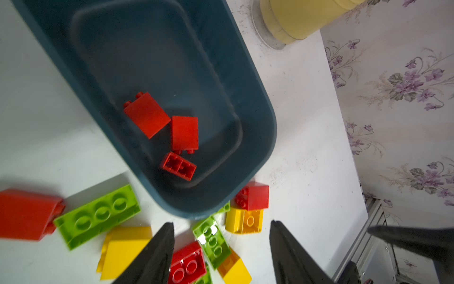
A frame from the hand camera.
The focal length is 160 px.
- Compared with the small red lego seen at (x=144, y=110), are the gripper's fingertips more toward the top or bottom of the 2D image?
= bottom
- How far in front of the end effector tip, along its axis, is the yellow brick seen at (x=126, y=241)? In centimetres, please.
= 3.6
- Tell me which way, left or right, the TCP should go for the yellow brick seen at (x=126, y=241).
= left
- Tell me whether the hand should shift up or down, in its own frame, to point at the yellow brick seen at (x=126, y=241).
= down
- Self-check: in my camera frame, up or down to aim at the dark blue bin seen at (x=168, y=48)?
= up
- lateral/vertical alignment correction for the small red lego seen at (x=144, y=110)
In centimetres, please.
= 8.5 to the left; 3.6 up
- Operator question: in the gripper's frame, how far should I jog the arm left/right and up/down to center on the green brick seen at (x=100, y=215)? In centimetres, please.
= 12.4 to the left; 4.9 down
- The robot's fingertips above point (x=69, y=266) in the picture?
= yes
